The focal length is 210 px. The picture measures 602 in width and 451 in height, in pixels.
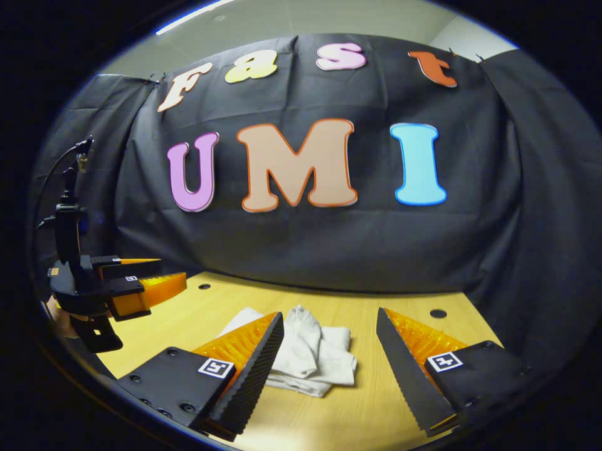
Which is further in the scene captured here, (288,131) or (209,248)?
(209,248)

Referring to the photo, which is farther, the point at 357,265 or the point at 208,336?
the point at 357,265

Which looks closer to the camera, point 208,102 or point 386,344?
point 386,344

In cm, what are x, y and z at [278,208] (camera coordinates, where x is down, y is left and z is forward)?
(-6.3, 7.5, 64.5)

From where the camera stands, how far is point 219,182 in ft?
2.206

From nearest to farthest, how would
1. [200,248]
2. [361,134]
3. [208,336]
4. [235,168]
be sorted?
[208,336] < [361,134] < [235,168] < [200,248]

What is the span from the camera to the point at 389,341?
107 mm

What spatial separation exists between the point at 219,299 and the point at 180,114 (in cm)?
88.8

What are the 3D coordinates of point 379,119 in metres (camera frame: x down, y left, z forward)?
(-0.391, -0.240, 0.531)

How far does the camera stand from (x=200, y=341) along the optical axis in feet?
1.253

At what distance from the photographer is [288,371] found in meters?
0.276

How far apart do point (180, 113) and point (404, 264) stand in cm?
112.5

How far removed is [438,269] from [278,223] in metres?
0.551

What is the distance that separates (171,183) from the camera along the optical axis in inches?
28.74

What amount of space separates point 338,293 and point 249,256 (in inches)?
13.76

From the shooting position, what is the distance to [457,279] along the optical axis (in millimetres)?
499

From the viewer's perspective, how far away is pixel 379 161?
0.550 m

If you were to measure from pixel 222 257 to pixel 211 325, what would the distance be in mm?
348

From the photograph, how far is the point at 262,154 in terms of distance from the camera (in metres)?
0.607

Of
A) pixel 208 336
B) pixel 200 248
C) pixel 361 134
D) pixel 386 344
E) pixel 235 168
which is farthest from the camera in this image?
pixel 200 248

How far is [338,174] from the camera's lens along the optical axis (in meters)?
0.579

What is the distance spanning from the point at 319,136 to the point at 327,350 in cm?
64.7

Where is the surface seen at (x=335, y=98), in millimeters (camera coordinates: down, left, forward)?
(-487, -98, 541)
